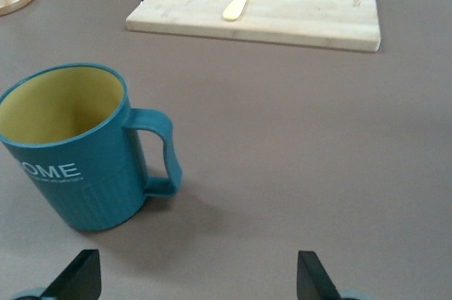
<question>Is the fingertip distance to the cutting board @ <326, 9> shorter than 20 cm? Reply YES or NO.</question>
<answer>NO</answer>
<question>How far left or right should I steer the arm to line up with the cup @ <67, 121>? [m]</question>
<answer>0.108 m to the left</answer>
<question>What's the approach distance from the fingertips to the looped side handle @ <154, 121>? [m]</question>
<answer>0.054 m</answer>
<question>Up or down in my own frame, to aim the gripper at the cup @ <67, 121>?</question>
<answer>up</answer>
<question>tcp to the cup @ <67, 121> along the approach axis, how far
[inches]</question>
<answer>4.0 in</answer>
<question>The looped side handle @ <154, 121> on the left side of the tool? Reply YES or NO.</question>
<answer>YES</answer>
